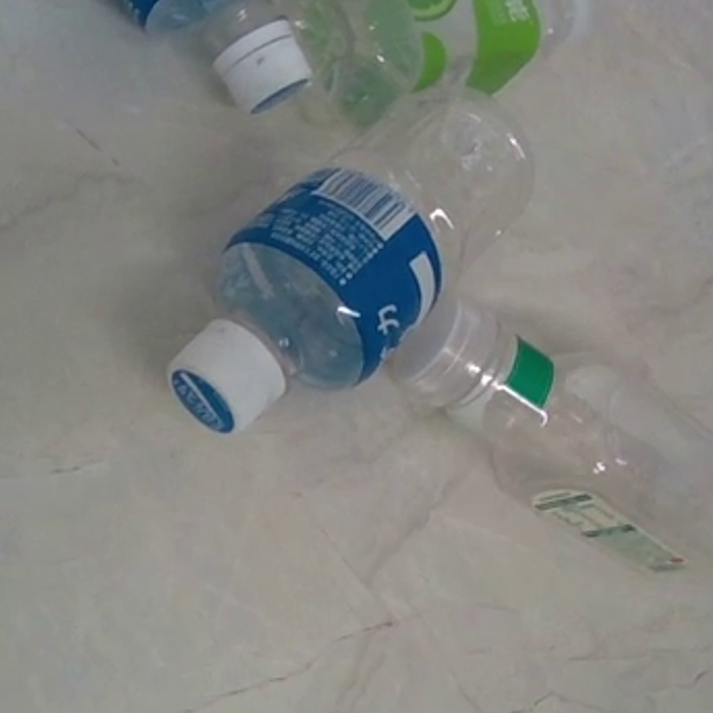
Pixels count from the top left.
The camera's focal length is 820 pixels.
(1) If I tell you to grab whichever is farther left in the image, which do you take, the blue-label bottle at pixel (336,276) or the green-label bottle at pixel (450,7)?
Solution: The blue-label bottle
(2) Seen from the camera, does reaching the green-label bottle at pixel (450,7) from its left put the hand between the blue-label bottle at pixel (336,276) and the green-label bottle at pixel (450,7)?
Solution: Yes
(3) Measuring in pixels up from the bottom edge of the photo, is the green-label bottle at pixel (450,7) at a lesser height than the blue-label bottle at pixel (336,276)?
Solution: No
